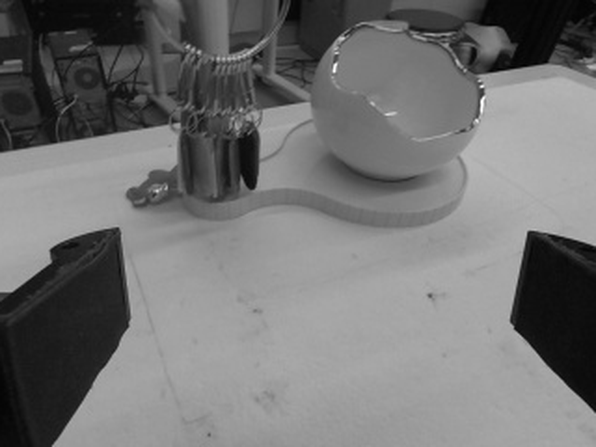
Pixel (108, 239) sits 8.5 centimeters from the camera.
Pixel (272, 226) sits 31.0 centimeters from the camera.
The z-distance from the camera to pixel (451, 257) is 30.0 centimeters.
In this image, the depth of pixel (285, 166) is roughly 35.0 centimeters.
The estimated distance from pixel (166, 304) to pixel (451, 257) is 20.2 centimeters.
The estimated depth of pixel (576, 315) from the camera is 8.0 centimeters.
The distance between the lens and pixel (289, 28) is 262.9 centimeters.
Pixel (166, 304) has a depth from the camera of 24.6 centimeters.
